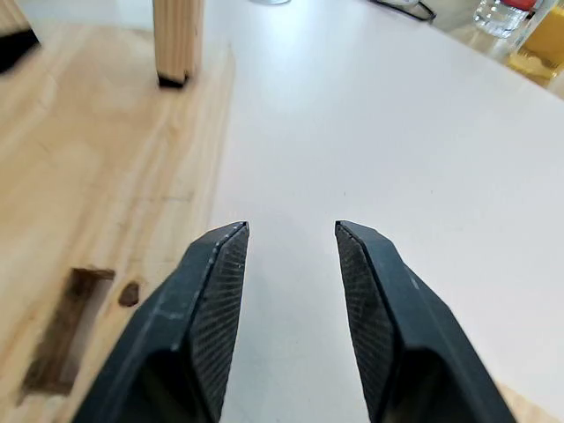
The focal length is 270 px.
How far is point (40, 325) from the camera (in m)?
0.095
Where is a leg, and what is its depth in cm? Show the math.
Pixel: (177, 17)
Endpoints: (155, 44), (200, 44)
Span in the image = 200 − 155 = 45 px
Physical span ≈ 2.9 cm
Distance from the camera = focal length × physical span / span in the image = 270 × 2.9 / 45 = 17.4 cm
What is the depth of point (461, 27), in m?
0.385
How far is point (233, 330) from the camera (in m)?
0.078
